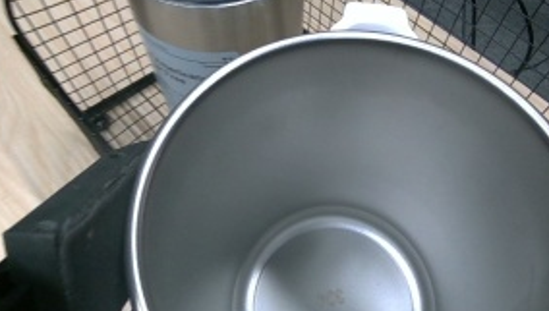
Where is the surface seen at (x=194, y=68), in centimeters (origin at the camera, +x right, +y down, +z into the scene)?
(-3.8, -4.2, 20.5)

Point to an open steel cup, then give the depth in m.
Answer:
(364,207), 0.111 m

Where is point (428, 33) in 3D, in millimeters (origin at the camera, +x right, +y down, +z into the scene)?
(155, -122, 402)

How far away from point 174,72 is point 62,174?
0.165 meters

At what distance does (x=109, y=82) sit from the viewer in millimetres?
369

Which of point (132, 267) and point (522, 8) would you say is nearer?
point (132, 267)

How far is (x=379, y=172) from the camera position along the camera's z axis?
0.338ft

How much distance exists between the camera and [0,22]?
402mm

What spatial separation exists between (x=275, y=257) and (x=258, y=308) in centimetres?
1.3

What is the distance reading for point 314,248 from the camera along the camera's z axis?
0.364 feet

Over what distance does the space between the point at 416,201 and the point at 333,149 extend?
2.4 cm

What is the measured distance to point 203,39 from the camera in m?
0.187

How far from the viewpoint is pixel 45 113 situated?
13.95 inches

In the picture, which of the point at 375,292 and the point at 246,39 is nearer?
the point at 375,292

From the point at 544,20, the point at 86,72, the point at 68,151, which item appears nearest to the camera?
the point at 68,151

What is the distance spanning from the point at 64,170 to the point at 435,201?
0.991 ft

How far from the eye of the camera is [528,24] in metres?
1.277

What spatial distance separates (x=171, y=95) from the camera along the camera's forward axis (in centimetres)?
24.4
